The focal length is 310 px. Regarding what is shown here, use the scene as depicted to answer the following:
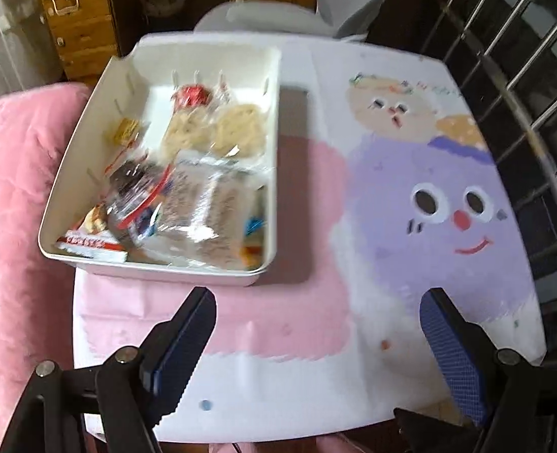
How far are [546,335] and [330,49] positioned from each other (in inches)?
29.24

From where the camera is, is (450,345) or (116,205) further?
(116,205)

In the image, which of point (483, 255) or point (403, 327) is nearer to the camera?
point (403, 327)

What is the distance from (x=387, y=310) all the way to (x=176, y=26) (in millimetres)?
1608

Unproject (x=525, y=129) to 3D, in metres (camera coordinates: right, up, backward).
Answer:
(0.506, 0.197, -0.477)

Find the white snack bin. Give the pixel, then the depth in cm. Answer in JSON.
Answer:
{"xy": [67, 166], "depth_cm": 28.5}

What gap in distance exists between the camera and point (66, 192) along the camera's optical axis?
285 mm

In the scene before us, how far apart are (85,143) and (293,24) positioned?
57.5 cm

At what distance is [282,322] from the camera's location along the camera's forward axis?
1.098 feet

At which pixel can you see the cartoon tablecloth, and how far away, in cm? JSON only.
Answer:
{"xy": [418, 181], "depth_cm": 43.4}

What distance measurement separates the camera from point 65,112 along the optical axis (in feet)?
1.846

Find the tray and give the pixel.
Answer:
(261, 170)

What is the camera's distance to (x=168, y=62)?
404 mm

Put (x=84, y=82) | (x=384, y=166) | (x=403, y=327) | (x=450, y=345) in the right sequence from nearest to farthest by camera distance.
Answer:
(x=450, y=345)
(x=403, y=327)
(x=384, y=166)
(x=84, y=82)

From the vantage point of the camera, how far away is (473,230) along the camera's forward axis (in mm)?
412

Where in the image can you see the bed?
(1,196)

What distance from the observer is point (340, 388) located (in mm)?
310

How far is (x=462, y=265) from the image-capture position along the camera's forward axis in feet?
1.266

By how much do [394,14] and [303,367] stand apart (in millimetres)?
1028

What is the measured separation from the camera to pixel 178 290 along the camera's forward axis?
33.5 centimetres

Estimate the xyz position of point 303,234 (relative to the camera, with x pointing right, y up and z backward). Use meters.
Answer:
(0.030, -0.010, -0.379)
